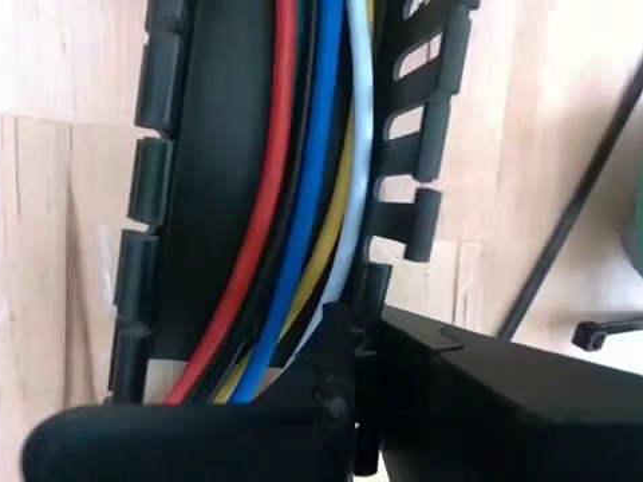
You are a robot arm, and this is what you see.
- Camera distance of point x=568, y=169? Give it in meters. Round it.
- About 0.13 meters.
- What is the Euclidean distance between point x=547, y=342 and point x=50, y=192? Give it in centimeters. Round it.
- About 15 centimeters.
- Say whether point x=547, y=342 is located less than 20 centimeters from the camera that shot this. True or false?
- True.
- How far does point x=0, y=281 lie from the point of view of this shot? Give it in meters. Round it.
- About 0.10 meters.
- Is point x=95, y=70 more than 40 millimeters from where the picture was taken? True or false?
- True.
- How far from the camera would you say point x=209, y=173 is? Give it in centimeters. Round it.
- About 11 centimeters.
